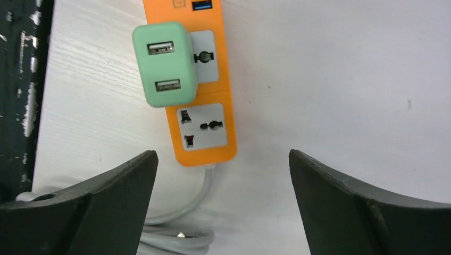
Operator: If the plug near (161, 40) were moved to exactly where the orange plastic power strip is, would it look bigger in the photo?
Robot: No.
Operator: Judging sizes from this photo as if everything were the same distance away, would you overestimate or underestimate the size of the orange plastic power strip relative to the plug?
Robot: Underestimate.
